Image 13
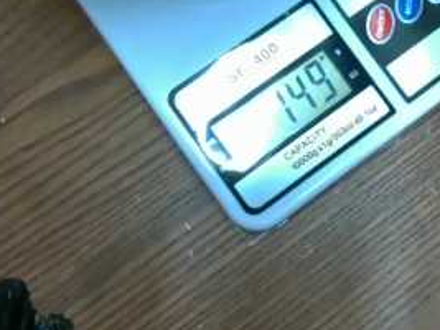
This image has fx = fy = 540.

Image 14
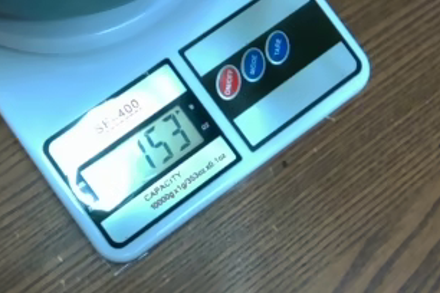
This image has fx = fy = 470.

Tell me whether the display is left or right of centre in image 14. left
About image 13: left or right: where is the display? right
